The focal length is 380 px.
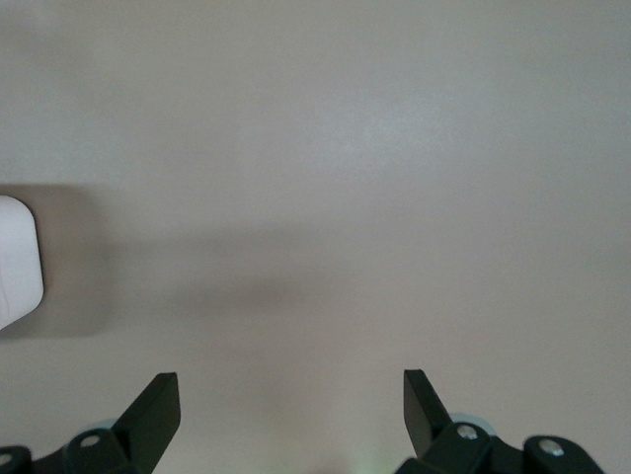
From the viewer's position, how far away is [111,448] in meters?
0.103

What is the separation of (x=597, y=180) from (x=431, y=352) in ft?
1.252

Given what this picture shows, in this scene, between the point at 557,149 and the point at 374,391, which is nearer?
the point at 557,149

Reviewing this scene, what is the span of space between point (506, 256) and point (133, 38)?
0.671 metres

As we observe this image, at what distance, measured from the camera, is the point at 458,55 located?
56.6 centimetres

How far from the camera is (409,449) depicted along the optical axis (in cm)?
68.2

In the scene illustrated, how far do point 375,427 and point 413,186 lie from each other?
1.403 feet

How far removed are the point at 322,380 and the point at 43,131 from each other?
60.6cm

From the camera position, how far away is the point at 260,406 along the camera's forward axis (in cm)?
67.2

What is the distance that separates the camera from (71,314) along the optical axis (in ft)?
2.126

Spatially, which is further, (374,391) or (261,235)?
(374,391)

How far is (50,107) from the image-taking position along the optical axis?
589 mm

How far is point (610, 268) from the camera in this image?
2.023ft

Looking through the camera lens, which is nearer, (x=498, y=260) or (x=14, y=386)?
(x=498, y=260)

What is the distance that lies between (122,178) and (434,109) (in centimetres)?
50.0

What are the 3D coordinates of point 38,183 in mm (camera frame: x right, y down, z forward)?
(-445, -86, 610)

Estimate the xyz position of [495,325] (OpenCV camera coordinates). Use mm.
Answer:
(303, 149, 638)

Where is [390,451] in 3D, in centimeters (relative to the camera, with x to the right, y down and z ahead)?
(13.6, 38.8, 68.3)

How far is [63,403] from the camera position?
677mm

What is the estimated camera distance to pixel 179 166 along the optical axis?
602 mm

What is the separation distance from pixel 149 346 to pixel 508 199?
0.643 m
